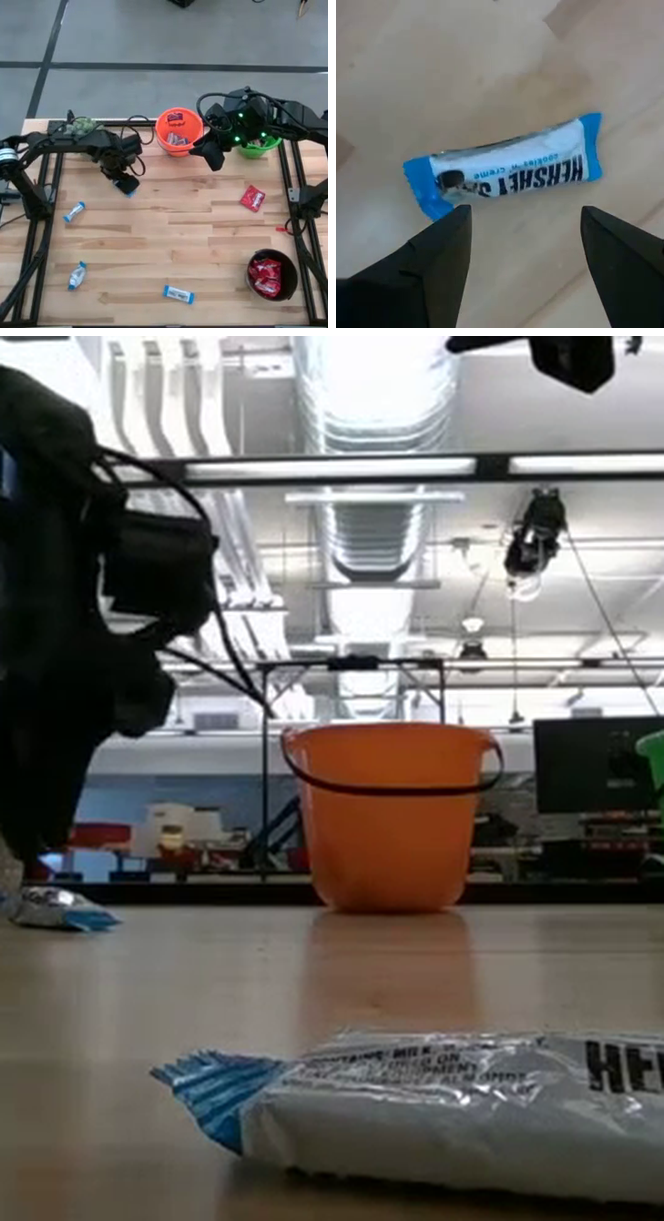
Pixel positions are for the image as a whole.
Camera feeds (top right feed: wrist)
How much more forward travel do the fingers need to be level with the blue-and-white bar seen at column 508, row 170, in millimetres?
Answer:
20 millimetres
